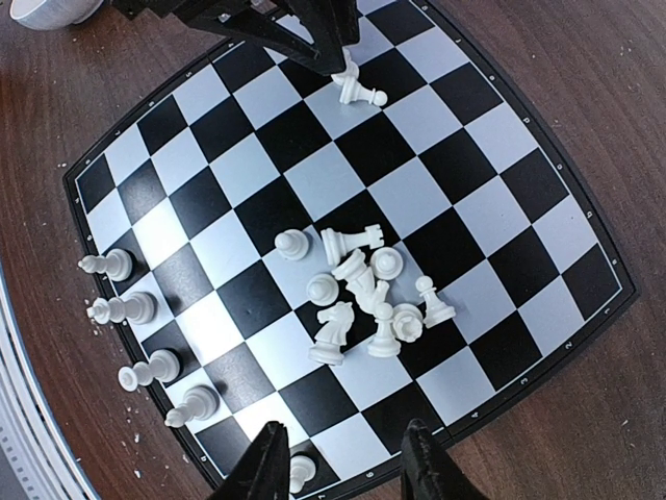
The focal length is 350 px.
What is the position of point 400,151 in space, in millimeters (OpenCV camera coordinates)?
(32, -49, 177)

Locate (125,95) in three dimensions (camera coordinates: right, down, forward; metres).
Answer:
(-0.164, -0.117, 0.221)

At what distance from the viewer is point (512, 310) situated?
164 mm

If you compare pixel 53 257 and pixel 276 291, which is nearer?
pixel 276 291

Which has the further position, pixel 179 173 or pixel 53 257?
pixel 53 257

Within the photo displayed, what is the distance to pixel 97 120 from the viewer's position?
0.731 feet

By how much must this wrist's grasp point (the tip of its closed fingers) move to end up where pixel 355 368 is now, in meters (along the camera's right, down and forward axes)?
(0.007, 0.006, 0.078)

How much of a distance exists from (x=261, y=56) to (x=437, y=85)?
0.11 meters

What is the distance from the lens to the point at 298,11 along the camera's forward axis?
4.64 inches

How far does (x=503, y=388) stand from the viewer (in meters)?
0.16

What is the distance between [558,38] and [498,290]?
0.620 feet

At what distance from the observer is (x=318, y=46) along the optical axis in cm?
14.2

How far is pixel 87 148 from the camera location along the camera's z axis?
0.726ft

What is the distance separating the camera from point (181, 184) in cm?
18.9

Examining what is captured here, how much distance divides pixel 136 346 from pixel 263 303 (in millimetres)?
90

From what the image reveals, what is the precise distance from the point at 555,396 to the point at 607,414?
0.05 m

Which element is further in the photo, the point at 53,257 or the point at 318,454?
the point at 53,257

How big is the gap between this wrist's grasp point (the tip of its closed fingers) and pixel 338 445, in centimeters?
9.1

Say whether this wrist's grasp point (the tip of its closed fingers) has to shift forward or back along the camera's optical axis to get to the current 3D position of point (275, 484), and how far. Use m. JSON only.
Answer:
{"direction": "back", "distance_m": 0.018}

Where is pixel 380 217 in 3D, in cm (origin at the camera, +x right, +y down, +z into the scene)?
(2.1, -1.5, 17.5)

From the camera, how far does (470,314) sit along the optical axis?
166mm

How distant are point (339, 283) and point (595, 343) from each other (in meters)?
0.16

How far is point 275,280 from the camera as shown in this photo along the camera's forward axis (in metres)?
0.18

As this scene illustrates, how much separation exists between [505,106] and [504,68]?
0.143 ft

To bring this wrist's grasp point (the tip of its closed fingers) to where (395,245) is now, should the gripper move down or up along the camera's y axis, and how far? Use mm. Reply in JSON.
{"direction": "up", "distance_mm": 56}
